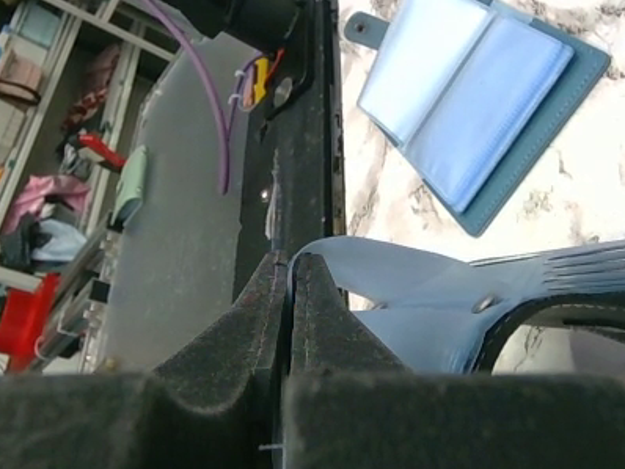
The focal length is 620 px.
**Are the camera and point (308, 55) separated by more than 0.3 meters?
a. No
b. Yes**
b

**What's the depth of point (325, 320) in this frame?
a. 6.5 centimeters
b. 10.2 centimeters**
b

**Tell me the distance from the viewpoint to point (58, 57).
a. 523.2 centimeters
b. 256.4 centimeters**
b

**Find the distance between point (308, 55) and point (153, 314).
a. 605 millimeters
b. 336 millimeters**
b

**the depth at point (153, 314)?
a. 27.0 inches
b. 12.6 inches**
a

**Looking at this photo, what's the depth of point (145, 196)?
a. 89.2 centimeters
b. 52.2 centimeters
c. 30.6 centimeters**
a

